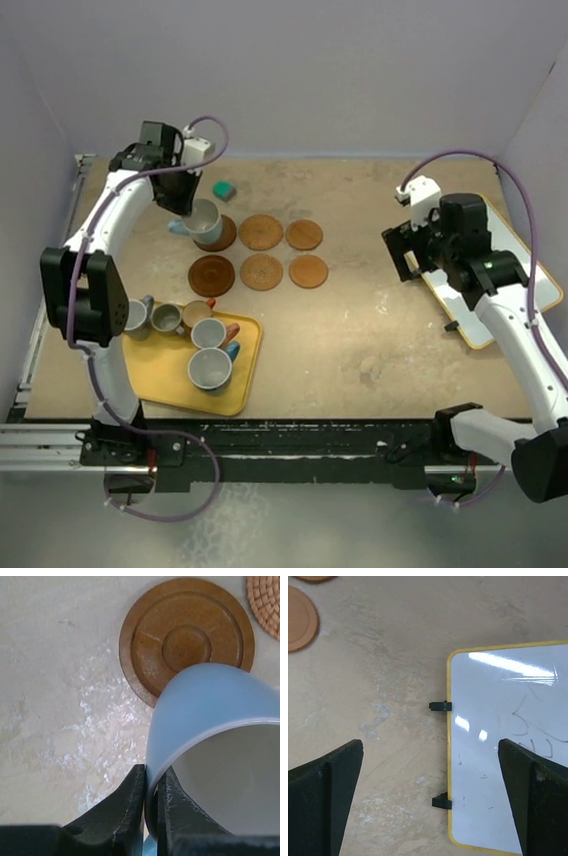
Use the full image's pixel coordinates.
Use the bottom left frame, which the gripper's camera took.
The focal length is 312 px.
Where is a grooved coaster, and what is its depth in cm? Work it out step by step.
Location: (183, 635)
Edge pixels: (119, 659), (244, 611)
Size in pixels = sqrt((244 - 119)^2 + (659 - 611)^2) = 134 px
True size ≈ 10.6 cm
Distance = focal length * true size / size in pixels = 312 * 10.6 / 134 = 24.7 cm
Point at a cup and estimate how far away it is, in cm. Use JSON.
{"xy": [247, 739], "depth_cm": 19.4}
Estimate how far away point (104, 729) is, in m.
0.281
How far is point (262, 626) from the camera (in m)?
0.252
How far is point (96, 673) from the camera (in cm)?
26.8
